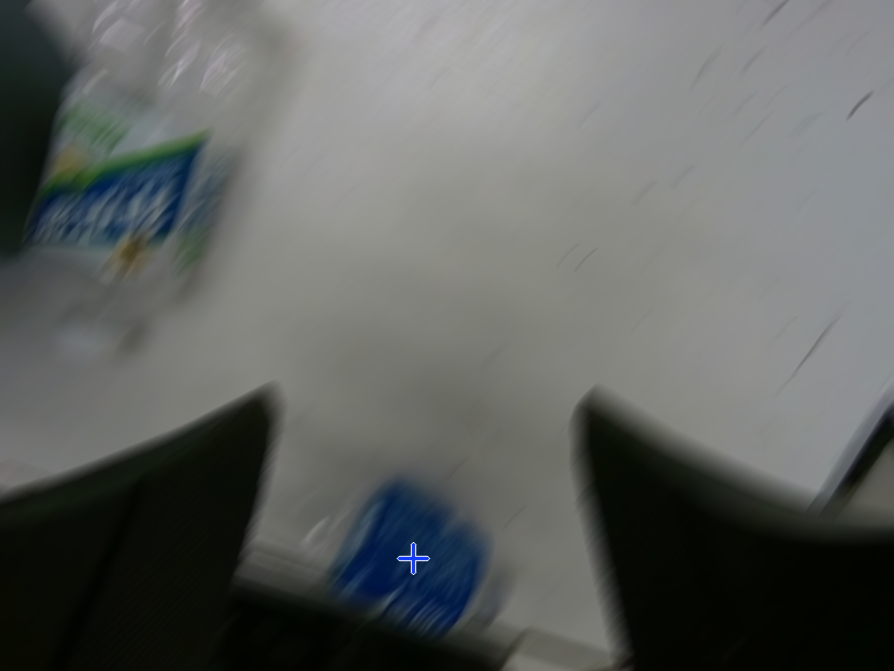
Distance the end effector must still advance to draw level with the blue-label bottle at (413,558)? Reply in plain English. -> Approx. 0.6 inches.
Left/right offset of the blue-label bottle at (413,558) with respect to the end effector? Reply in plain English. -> From here, 0.5 inches left.
